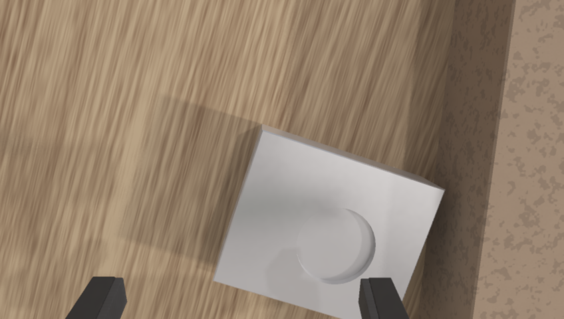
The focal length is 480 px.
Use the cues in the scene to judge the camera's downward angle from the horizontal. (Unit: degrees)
81°

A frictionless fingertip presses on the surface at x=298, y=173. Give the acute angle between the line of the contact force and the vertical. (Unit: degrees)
0°

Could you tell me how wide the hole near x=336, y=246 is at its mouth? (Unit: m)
0.03 m

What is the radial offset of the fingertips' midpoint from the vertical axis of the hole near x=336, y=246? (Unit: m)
0.04 m

